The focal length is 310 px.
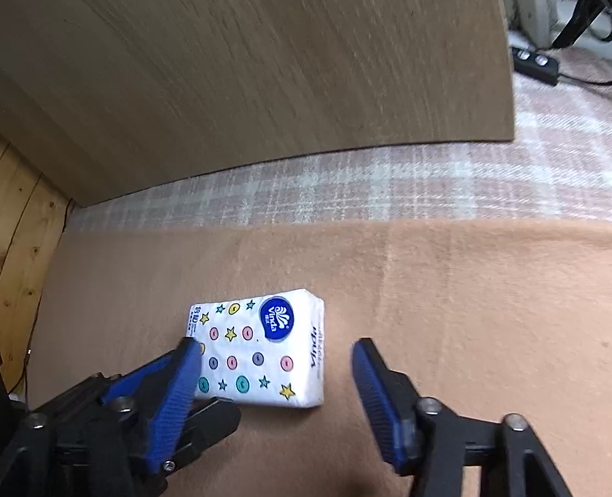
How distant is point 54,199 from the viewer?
417 mm

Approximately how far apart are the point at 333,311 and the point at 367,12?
16.1 centimetres

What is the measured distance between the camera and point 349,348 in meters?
0.14

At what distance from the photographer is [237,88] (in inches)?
7.90

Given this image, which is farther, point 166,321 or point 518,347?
point 166,321

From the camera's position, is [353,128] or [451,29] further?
[353,128]

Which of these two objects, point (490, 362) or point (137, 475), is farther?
point (490, 362)

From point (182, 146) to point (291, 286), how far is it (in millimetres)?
188

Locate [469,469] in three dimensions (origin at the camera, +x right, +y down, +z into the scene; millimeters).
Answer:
(70, 88, 91)

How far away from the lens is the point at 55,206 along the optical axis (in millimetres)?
420

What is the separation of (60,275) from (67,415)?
1.349 feet

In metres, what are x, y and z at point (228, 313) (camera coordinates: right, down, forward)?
(-0.036, 0.031, 0.143)

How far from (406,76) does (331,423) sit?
0.19 metres

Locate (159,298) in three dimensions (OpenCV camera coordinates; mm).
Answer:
(-112, 38, 220)

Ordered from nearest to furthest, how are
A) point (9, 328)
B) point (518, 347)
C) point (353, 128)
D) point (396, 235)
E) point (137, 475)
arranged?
point (137, 475) < point (518, 347) < point (396, 235) < point (353, 128) < point (9, 328)

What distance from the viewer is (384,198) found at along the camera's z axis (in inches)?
6.42

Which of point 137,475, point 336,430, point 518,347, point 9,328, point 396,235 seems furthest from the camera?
point 9,328

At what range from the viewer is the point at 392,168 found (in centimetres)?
16.9

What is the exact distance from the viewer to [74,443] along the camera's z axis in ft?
0.18

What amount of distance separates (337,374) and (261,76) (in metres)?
0.19

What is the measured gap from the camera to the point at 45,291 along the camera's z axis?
38.4 centimetres

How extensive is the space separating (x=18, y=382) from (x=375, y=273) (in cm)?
58.6

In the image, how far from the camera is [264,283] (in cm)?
17.8
